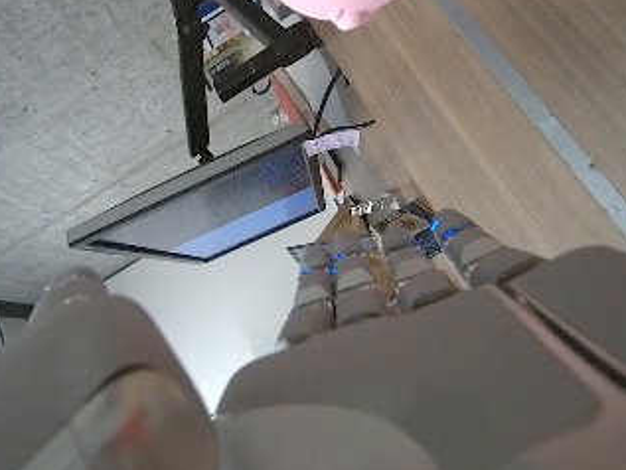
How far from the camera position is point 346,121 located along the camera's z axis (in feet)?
2.51

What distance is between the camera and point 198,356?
7.517 ft

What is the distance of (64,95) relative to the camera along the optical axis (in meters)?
1.18

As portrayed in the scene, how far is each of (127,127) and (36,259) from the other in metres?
0.87

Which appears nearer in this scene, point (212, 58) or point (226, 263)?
point (212, 58)

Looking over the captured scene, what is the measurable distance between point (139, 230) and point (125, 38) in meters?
0.74

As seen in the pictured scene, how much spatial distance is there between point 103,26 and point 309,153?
79.3 cm

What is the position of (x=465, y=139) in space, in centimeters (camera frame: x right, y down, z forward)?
(12.2, -7.3, 37.4)

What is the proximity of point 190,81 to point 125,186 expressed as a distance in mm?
1102

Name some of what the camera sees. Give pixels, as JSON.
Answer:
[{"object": "dark monitor", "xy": [210, 208]}]

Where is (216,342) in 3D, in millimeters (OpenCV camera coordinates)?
(-523, 521, 2305)

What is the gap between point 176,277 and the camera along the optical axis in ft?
7.93

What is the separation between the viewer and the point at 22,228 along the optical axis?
162.4cm

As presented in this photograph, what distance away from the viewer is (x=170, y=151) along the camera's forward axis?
1.71 meters

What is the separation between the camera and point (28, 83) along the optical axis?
108.3 cm

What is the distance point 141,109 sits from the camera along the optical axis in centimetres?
140.7

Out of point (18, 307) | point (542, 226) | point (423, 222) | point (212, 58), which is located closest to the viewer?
point (542, 226)

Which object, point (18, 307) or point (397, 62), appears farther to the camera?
point (18, 307)
